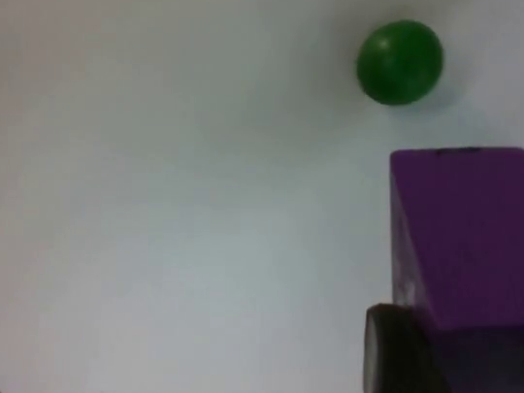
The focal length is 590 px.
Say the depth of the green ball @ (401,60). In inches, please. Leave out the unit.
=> 11.7
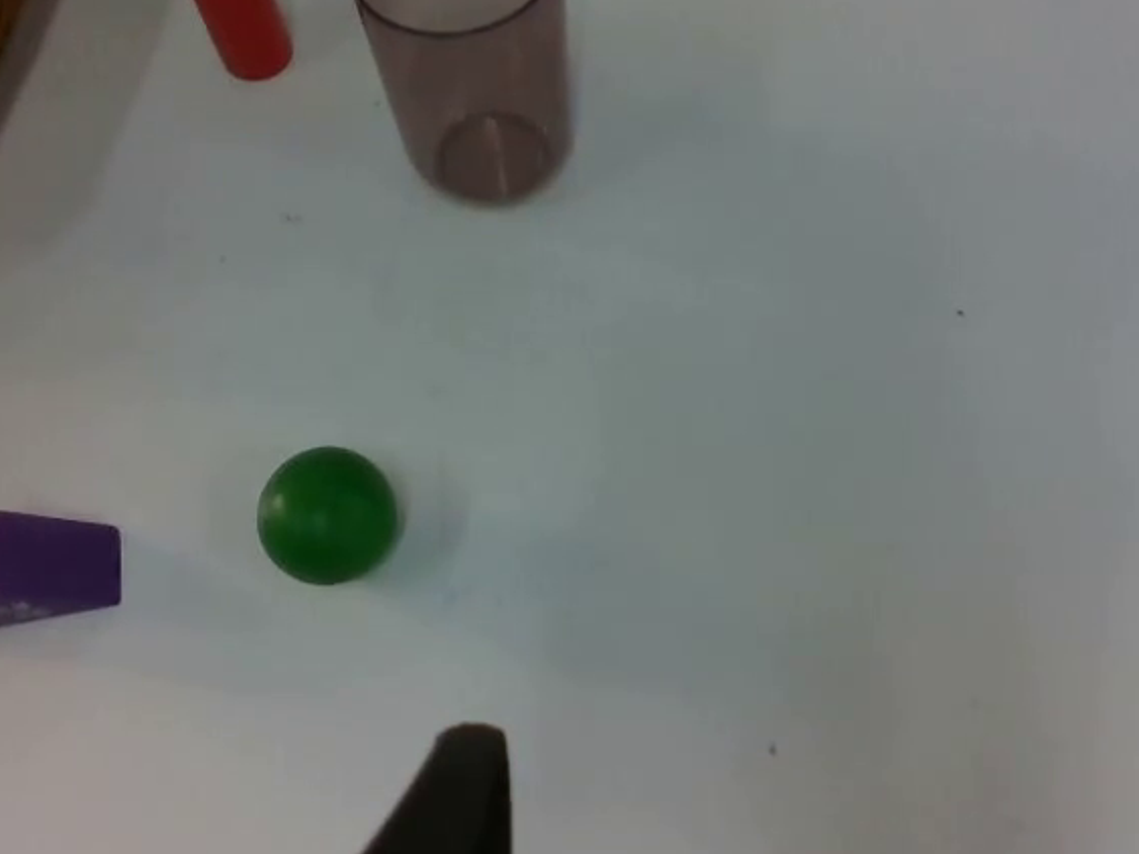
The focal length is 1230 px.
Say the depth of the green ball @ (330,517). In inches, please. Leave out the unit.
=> 15.1
